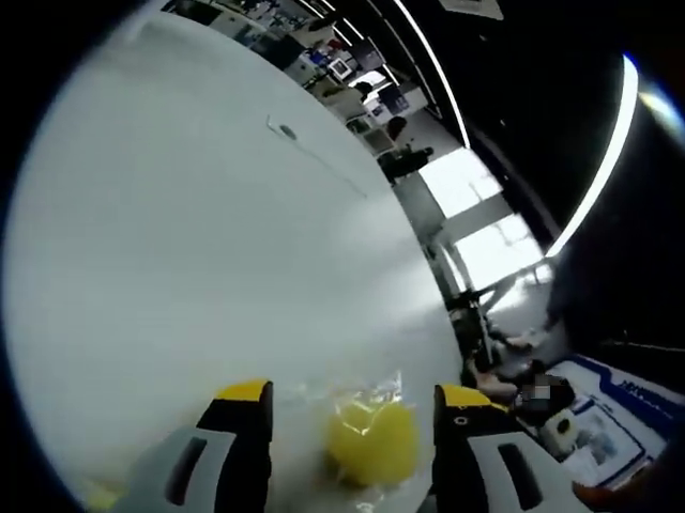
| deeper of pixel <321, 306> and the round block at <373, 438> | pixel <321, 306> |
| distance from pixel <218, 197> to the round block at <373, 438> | 0.219 meters |
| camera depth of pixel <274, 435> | 0.110 meters |
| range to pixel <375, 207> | 0.547 meters |
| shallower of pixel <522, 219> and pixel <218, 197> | pixel <218, 197> |
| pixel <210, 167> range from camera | 0.155 meters |
